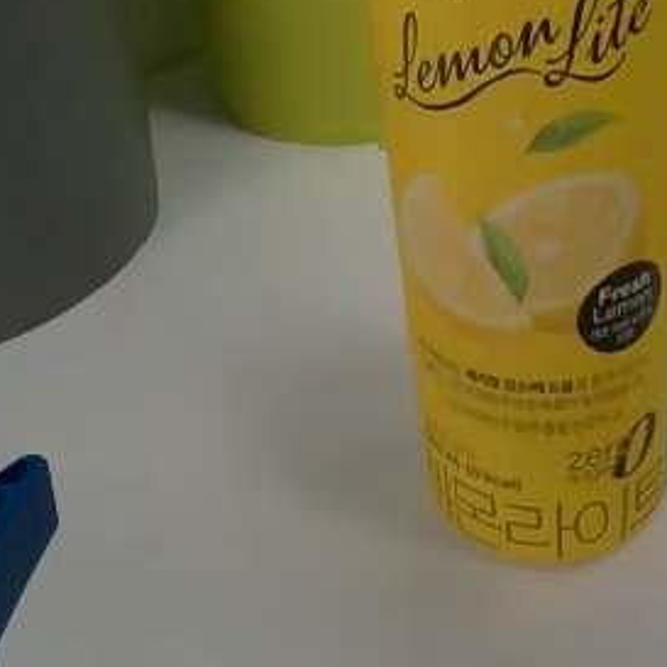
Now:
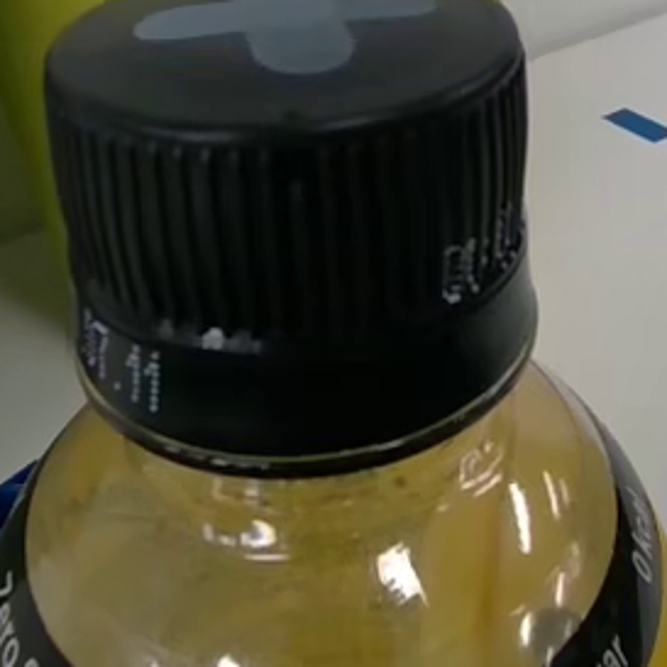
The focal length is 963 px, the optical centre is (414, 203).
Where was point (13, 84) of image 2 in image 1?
out of view
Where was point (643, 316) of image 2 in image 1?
out of view
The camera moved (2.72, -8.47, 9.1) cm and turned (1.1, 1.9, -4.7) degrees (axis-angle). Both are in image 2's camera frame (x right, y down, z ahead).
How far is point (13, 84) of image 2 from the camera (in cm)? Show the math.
In image 1: out of view, so can't triangulate
Depth by eye ≈ 29.3 cm
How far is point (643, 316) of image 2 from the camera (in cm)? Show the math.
In image 1: out of view, so can't triangulate
Depth by eye ≈ 37.0 cm
